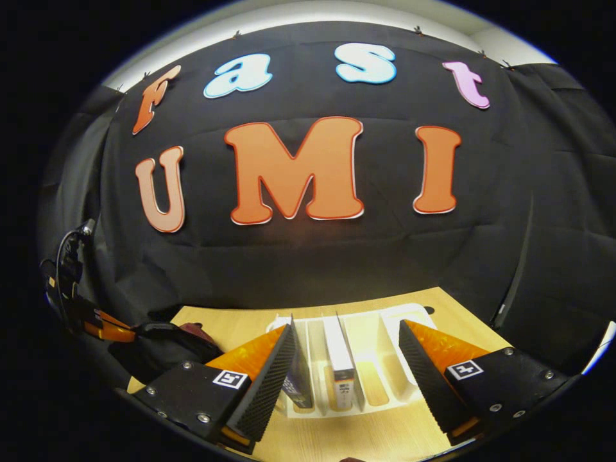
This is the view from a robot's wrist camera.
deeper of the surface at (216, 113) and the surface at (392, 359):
surface at (216, 113)
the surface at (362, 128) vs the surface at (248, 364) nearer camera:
surface at (248, 364)
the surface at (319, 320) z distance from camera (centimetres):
40.0
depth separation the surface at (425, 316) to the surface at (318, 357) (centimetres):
5.9
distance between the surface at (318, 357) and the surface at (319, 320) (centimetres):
14.5
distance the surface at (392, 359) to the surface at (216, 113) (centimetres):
83.8
